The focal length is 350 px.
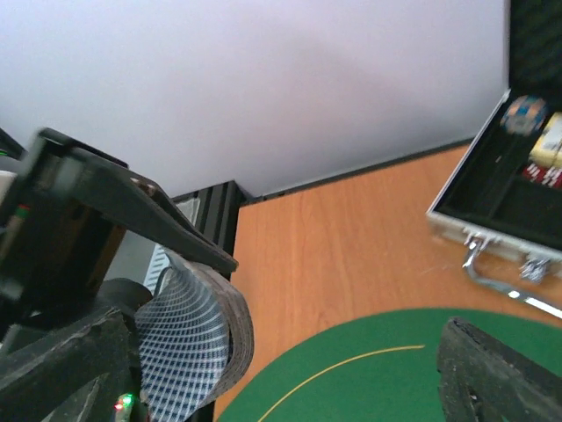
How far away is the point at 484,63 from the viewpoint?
16.69 inches

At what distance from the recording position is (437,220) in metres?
0.350

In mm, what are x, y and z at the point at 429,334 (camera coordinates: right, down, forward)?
(135, 113, 310)

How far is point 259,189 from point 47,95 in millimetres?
337

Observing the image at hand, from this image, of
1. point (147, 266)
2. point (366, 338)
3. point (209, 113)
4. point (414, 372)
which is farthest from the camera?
point (147, 266)

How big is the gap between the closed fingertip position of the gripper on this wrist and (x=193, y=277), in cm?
5.4

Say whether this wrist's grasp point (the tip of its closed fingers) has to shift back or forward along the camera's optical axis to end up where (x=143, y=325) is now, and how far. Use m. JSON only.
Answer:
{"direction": "forward", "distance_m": 0.061}

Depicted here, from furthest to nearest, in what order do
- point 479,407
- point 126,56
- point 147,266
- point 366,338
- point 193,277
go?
point 147,266
point 126,56
point 366,338
point 193,277
point 479,407

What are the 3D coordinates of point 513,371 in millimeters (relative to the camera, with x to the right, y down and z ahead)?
(42, 30, 62)

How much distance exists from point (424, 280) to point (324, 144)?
25.8 cm

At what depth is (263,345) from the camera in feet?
1.209

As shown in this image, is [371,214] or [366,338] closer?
[366,338]

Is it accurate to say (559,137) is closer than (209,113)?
Yes

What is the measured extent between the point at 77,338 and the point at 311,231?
379 millimetres

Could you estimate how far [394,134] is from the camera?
50.6 cm

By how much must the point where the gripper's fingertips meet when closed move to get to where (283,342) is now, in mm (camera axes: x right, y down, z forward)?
(1, 107, 266)

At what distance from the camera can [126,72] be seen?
0.443 meters

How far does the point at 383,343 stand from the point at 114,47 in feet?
1.487

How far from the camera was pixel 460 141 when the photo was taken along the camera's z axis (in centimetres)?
50.2

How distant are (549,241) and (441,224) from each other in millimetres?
91

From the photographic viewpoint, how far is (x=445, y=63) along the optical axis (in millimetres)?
425

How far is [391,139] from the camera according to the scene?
51.3 cm

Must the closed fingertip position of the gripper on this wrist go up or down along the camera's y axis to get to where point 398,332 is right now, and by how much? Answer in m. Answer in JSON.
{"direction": "down", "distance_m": 0.083}

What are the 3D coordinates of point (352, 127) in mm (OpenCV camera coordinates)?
(105, -118, 500)

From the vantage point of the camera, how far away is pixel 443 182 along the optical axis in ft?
1.363

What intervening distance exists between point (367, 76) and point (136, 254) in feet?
1.438

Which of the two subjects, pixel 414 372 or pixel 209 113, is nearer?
pixel 414 372
